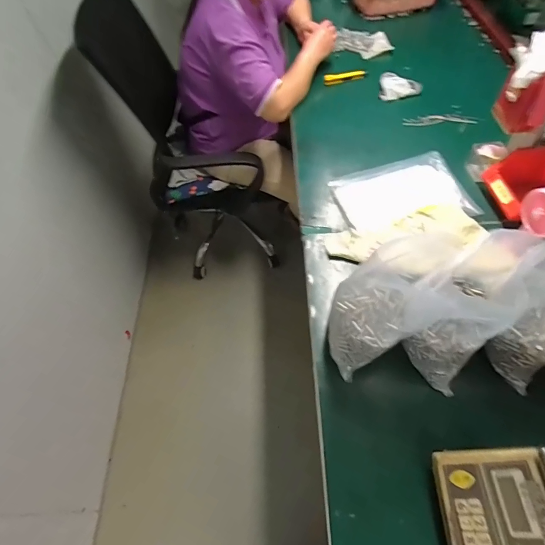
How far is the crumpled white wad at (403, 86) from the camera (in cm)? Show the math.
Edges: (379, 86), (422, 86)
Physical size across the line of sight ~ 11.4 cm
Apparent size = 422 - 379 = 43 px
Focal length ~ 360 px
Distance from the camera = focal length * physical size / apparent size = 360 * 11.4 / 43 = 95.4 cm
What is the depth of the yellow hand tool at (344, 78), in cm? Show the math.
Edges: (323, 80), (366, 74)
Physical size across the line of sight ~ 12.2 cm
Apparent size = sqrt((366 - 323)**2 + (80 - 74)**2) = 43 px
Distance from the camera = focal length * physical size / apparent size = 360 * 12.2 / 43 = 102.1 cm
